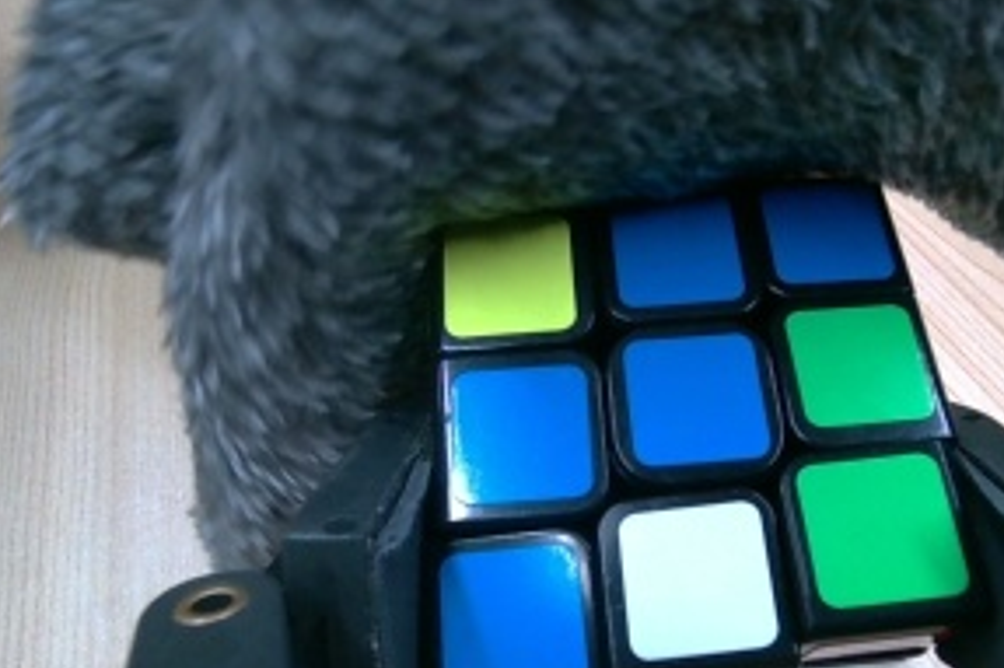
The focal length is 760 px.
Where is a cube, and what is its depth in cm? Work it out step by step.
Location: (690, 445)
Endpoints: (442, 477), (945, 412)
Size in pixels = sqrt((945 - 442)^2 + (477 - 412)^2) = 507 px
Real size: about 5.4 cm
Depth = focal length * real size / size in pixels = 760 * 5.4 / 507 = 8.1 cm
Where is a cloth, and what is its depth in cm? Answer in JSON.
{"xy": [568, 92], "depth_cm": 8.8}
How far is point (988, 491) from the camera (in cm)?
7.5
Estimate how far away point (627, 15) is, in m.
0.083
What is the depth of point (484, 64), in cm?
8.5
